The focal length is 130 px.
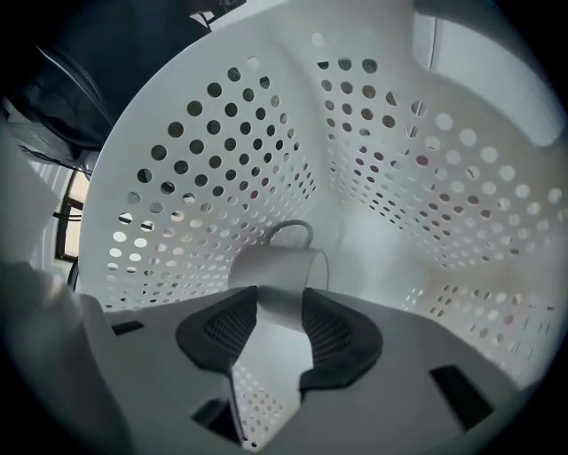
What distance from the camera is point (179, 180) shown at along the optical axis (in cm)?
8.4

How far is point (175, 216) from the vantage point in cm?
9.7

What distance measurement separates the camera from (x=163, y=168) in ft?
0.23
